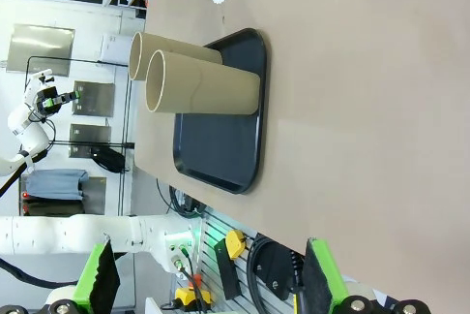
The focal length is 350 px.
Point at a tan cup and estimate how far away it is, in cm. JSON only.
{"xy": [183, 84], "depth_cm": 44.6}
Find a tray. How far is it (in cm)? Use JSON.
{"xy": [217, 147], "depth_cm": 63.5}
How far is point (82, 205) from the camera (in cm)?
405.0
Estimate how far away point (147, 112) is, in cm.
107.5
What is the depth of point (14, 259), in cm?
384.6
